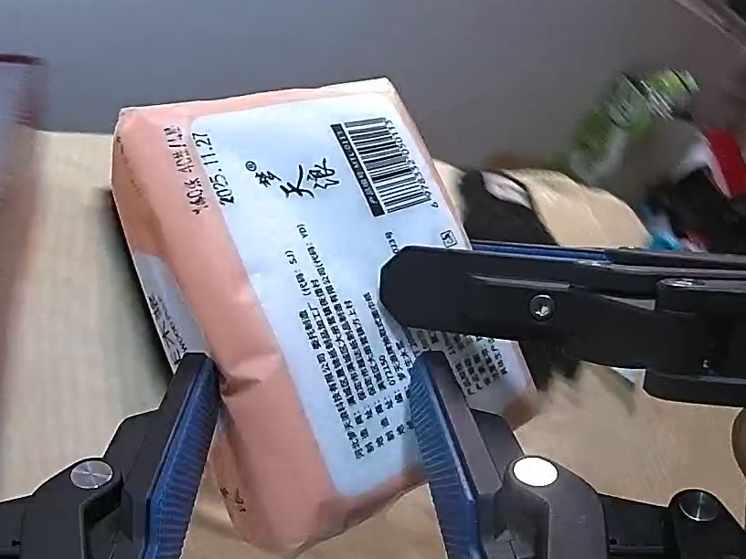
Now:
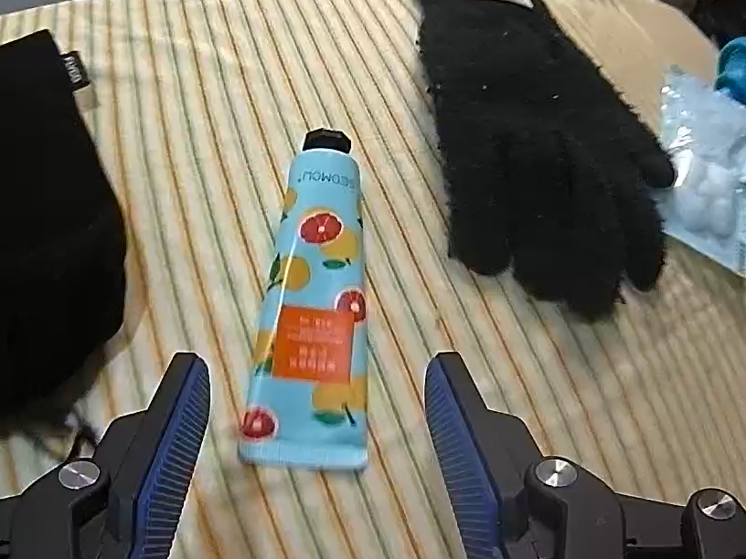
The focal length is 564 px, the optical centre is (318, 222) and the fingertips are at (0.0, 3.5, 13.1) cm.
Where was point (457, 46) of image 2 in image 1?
[482, 230]
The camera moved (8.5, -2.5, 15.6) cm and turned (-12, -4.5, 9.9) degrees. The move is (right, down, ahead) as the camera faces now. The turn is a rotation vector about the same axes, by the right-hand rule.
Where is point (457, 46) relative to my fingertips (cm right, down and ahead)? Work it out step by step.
Same point in image 1: (482, 230)
Lens distortion: small
With the camera's turn undone = (482, 230) rotated by (12, 4.5, -9.9) degrees = (524, 75)
Disparity in x = 524 - 457 = 67 px
Pixels from centre = 524 - 318 = 206 px
Depth = (focal length × move right - pixels from centre × move ahead) / disparity = (564 × 8.5 - 206 × 15.6) / 67 = (4794 - 3213.6) / 67 = 1580.4 / 67 = 23.6 cm
Right of the camera ≈ 6.2 cm
Down from the camera ≈ -7.8 cm
From the fingertips = (right, down, depth) - fingertips = (6.2, -7.8, 23.6) - (0.0, 3.5, 13.1) = (6.2, -11.3, 10.5) cm
Would closing now pinch that exact spot? no
